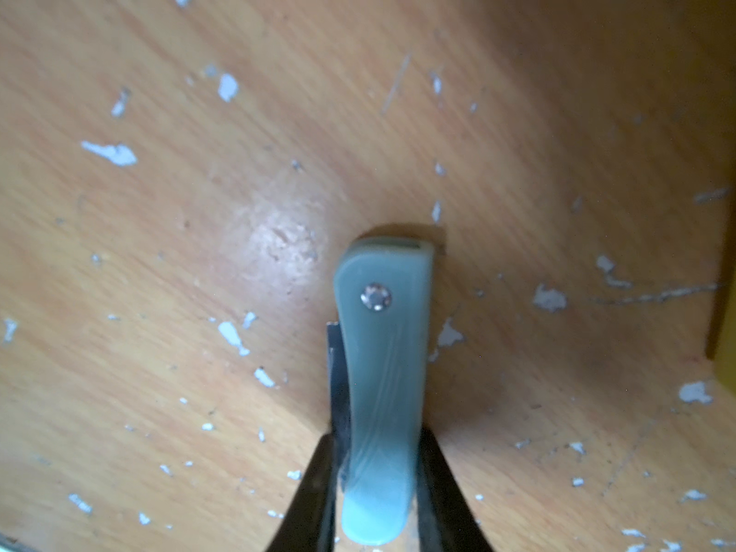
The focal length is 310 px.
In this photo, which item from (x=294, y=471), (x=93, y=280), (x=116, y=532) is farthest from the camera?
(x=116, y=532)

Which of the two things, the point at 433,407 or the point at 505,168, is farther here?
the point at 433,407

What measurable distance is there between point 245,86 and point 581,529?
16.0 centimetres

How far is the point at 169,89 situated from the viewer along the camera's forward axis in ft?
0.209

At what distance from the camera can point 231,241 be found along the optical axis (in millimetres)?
76

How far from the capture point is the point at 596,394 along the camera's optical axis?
0.085 meters

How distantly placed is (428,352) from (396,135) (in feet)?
0.169

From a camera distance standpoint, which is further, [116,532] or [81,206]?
[116,532]

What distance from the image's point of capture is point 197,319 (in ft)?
0.279

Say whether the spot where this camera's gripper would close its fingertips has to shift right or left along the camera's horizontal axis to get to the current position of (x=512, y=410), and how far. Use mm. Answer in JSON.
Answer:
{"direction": "right", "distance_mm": 42}

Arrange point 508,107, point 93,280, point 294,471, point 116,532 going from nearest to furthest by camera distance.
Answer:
point 508,107 < point 93,280 < point 294,471 < point 116,532

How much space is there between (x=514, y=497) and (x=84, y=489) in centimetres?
16.0

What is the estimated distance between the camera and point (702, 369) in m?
0.080

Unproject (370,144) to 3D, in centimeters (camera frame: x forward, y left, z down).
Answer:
(6.5, 0.0, -2.6)

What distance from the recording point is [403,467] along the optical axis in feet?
0.279

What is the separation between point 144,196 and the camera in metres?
0.073

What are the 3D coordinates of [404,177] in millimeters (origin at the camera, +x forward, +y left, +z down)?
(67, -8, -20)

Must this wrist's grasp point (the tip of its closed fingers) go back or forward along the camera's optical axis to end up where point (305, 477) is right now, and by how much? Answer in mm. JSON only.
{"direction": "back", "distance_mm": 18}

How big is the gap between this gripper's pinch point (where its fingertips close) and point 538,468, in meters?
0.054

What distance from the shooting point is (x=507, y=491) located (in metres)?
0.103

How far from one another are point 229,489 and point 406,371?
88mm

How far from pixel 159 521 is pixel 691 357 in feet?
0.612

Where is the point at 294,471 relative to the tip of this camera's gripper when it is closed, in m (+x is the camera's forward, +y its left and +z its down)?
(0.011, 0.025, 0.013)

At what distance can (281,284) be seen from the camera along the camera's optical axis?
0.260ft

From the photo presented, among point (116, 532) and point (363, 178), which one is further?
point (116, 532)

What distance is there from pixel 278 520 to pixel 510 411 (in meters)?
0.095

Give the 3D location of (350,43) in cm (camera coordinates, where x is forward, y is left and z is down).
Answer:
(5.9, 0.3, -4.1)
